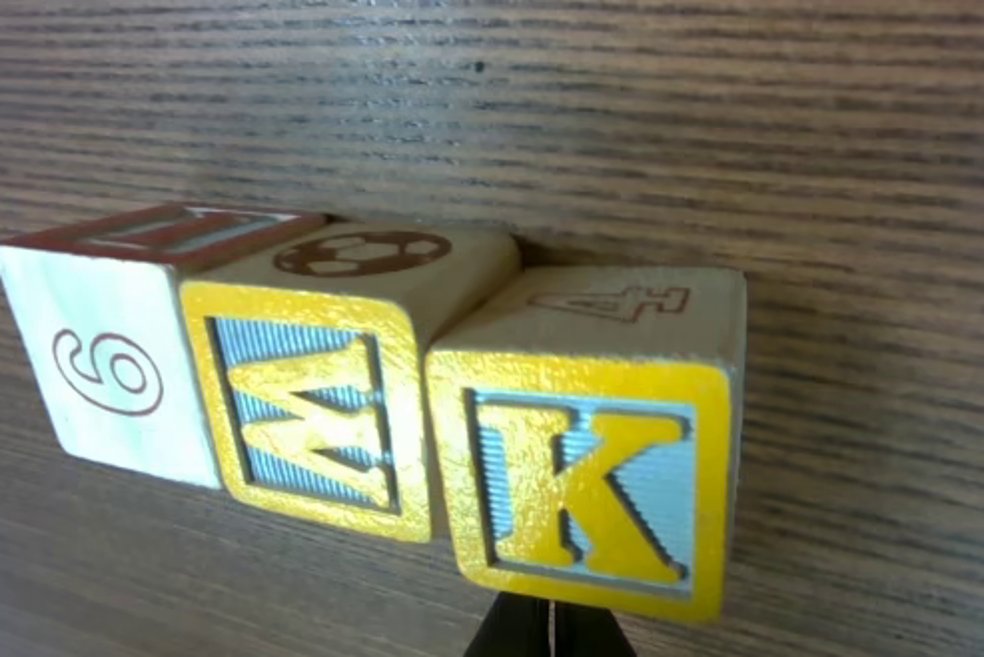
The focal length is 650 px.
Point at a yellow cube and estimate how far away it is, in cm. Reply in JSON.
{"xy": [585, 376], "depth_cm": 5.9}
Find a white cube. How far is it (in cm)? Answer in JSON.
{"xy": [92, 272], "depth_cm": 7.4}
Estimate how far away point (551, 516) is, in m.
0.066
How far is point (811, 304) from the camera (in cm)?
8.0
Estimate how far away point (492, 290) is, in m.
0.077
